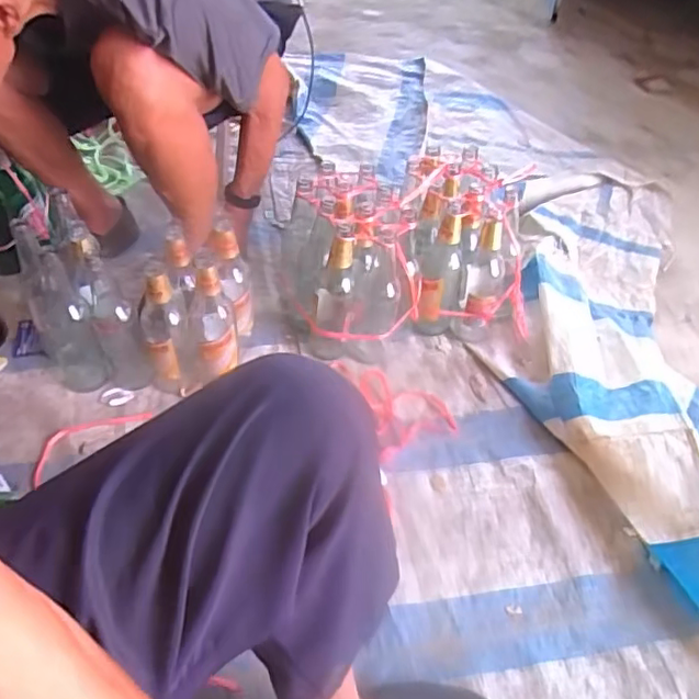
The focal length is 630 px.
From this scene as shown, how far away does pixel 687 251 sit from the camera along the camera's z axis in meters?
1.418

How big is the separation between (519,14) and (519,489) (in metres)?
2.229

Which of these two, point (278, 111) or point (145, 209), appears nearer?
point (278, 111)

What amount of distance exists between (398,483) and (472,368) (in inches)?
11.69

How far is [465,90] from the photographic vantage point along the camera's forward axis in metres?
1.859

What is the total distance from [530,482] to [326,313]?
40.9 centimetres

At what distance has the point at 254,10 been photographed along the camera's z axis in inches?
33.12

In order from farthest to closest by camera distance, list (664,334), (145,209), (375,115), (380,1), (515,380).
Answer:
(380,1)
(375,115)
(145,209)
(664,334)
(515,380)

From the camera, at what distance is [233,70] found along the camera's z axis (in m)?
0.848

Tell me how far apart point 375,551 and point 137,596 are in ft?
0.590

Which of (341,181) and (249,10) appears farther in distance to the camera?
(341,181)

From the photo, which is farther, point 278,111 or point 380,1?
point 380,1

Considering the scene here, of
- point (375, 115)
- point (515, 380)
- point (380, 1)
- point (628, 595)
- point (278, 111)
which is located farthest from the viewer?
point (380, 1)

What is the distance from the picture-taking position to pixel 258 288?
121.8cm

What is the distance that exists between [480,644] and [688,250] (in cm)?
104.7

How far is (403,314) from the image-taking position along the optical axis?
1.092 m

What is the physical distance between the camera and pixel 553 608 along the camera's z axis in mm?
823

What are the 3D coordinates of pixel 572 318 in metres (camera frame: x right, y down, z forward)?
(0.395, -0.056, 1.132)

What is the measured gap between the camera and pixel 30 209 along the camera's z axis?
3.755ft

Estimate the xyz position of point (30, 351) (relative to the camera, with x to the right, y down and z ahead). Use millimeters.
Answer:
(-540, 3, 1043)

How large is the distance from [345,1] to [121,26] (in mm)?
2062

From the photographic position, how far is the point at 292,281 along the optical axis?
44.92 inches

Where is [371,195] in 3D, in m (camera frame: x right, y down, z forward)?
(0.036, -0.253, 1.029)
